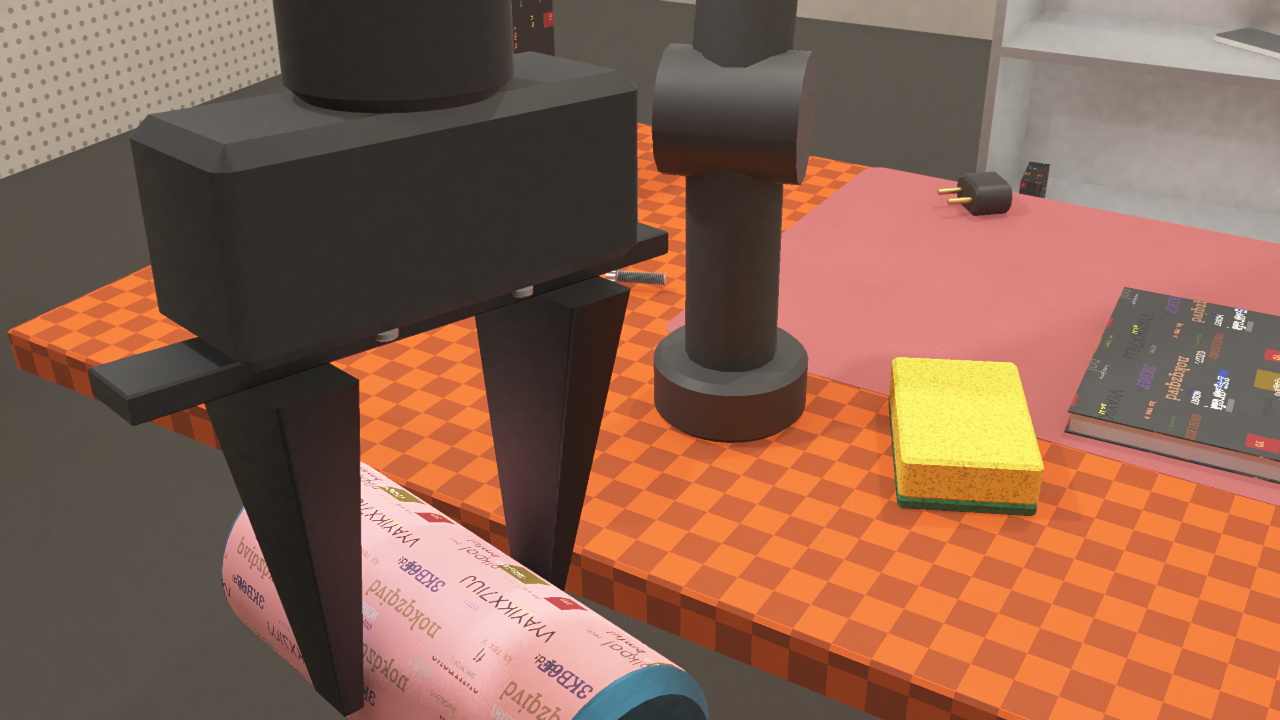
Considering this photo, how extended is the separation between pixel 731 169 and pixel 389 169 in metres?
0.380

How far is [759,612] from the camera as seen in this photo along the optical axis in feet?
1.773

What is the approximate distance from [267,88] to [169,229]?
334.9cm

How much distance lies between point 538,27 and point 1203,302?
0.456 m

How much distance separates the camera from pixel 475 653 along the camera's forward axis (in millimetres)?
265

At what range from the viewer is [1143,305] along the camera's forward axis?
0.754 m

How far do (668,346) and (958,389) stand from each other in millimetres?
153

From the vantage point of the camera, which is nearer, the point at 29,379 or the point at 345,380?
the point at 345,380

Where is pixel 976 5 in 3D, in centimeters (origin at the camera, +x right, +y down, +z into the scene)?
(98.1, -103.3, 365.0)

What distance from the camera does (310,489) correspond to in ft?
0.792

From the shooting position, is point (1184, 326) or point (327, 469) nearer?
point (327, 469)

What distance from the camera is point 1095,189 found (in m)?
1.939

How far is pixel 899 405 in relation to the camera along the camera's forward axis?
0.632 metres

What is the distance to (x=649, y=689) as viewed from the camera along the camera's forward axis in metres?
0.254

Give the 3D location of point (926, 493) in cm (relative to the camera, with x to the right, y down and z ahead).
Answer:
(13.6, 6.4, 59.6)

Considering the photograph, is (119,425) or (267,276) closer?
(267,276)

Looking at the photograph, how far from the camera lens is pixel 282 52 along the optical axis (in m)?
0.234
